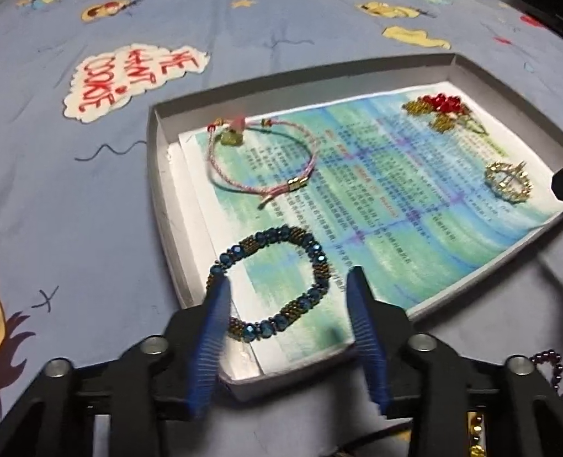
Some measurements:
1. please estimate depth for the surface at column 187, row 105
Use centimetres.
about 22.2 cm
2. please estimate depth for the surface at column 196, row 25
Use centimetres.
about 37.9 cm
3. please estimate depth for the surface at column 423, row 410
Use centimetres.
about 5.8 cm
